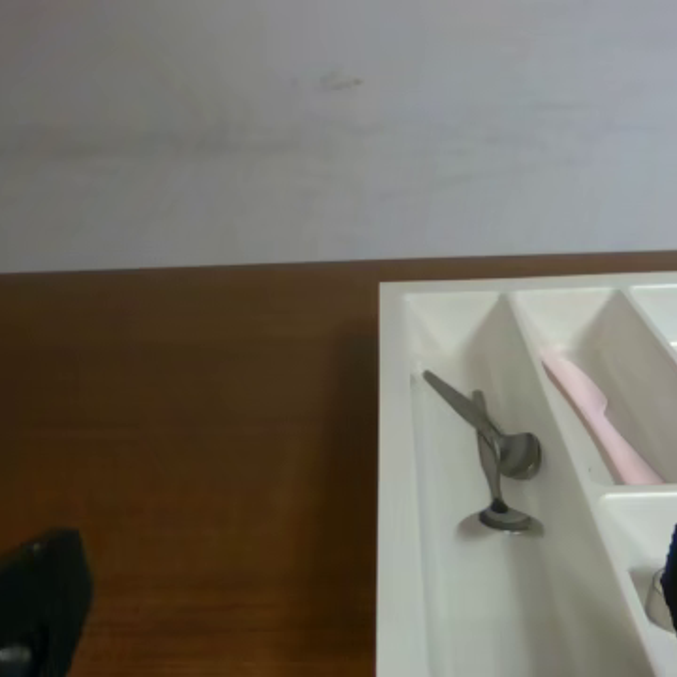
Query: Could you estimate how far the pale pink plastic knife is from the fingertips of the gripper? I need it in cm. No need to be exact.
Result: 28 cm
